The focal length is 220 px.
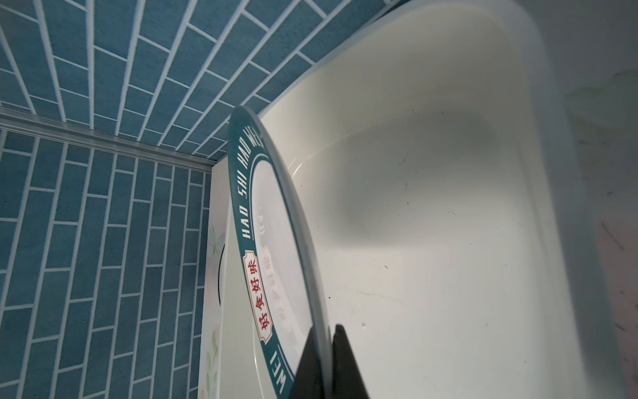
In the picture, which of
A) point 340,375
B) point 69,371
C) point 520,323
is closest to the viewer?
point 340,375

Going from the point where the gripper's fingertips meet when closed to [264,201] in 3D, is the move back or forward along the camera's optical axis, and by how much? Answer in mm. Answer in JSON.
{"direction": "forward", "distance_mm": 73}

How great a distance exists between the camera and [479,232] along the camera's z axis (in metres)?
0.175

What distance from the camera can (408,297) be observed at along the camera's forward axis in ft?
0.680

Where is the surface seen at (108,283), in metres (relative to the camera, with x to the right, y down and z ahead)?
(-0.505, 0.163, 0.522)

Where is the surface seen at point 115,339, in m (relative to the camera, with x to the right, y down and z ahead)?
(-0.486, 0.285, 0.520)

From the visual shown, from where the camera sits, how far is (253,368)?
322 mm

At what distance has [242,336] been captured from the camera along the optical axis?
316 mm

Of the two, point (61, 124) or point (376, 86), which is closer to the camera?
point (376, 86)

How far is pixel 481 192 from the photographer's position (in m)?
0.176

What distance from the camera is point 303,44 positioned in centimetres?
30.7

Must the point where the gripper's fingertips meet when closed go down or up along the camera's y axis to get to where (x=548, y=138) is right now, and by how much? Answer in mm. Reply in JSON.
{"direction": "up", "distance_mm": 78}

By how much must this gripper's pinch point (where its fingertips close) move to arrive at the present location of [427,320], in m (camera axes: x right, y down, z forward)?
(0.090, 0.039, 0.098)

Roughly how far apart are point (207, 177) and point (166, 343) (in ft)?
1.451

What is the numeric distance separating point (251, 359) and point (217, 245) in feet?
1.085

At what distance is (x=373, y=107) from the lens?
9.01 inches

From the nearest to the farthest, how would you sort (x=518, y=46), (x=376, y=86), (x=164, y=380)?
1. (x=518, y=46)
2. (x=376, y=86)
3. (x=164, y=380)

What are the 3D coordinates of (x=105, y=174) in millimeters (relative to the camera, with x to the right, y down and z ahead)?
(-531, -77, 541)

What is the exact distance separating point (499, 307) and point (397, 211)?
0.103 metres

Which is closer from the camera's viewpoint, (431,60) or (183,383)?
(431,60)

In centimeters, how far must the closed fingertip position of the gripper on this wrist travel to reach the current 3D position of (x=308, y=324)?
4.4

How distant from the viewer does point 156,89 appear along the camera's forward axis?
15.32 inches

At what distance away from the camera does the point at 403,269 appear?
21.4 cm

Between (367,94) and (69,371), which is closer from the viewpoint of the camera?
(367,94)

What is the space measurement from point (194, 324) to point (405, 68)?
2.467 ft

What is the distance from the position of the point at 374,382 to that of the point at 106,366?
63.5 cm

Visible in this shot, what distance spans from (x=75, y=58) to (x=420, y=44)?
470mm
